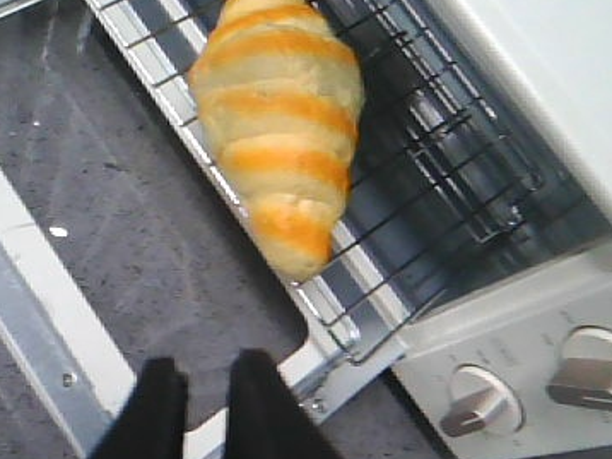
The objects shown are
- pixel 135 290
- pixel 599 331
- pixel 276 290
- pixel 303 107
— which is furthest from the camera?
pixel 276 290

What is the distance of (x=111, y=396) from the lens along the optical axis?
1.196ft

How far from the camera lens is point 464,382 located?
396mm

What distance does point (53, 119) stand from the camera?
1.430 feet

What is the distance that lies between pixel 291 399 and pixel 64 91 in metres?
0.38

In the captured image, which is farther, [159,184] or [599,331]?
[159,184]

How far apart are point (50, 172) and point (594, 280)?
26.3cm

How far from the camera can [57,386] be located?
35.3 centimetres

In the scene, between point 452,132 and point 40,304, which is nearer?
point 40,304

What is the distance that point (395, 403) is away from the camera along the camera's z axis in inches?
18.50

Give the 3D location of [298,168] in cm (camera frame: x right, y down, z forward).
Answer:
(-0.3, -2.6, 35.6)

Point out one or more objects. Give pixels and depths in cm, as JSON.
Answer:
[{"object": "bread", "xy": [284, 131], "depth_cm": 35.6}]

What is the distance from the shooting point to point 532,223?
46.6 centimetres

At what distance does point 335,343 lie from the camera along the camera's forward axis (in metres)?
0.42

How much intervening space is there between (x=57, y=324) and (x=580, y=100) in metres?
0.23

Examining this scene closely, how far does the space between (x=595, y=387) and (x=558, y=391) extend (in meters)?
0.02

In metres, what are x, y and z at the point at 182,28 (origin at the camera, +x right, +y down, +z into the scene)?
(-0.067, -0.109, 0.444)

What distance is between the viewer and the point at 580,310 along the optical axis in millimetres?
330
